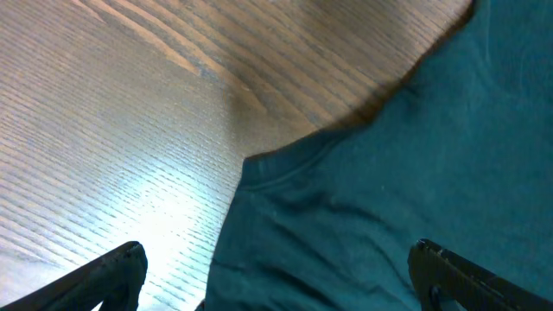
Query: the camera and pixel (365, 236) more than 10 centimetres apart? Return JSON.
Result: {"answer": true}
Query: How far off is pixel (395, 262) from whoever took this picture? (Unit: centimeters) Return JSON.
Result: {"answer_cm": 25.8}
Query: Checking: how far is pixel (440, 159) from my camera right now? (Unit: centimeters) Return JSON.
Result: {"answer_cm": 25.3}
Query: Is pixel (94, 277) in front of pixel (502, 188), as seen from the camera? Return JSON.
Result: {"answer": true}
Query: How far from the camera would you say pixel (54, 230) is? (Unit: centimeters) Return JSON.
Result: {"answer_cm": 21.1}
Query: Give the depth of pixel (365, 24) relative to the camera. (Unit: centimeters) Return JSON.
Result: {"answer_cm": 23.0}
